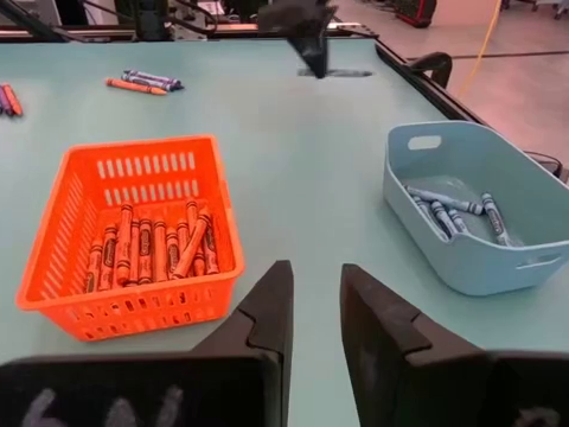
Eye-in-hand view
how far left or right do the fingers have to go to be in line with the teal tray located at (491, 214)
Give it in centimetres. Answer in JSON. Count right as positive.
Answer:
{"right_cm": 16.3}
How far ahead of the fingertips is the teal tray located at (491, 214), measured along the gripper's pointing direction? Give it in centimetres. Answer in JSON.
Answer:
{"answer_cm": 20.5}
